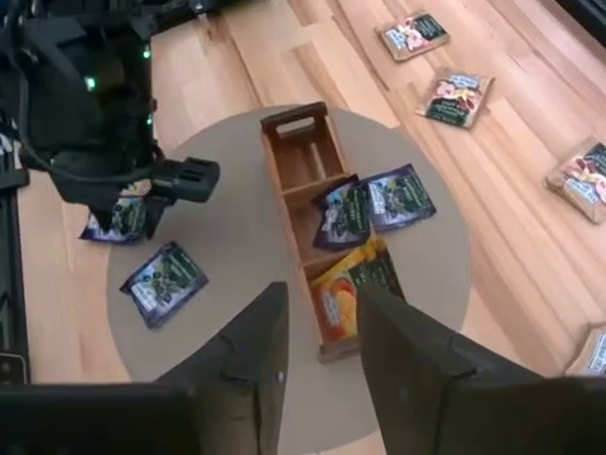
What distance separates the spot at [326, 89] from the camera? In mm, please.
Approximately 510 mm.

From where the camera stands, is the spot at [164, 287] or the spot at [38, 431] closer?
The spot at [38, 431].

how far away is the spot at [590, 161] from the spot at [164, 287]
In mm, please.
Approximately 452 mm.

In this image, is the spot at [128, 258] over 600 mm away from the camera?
No.

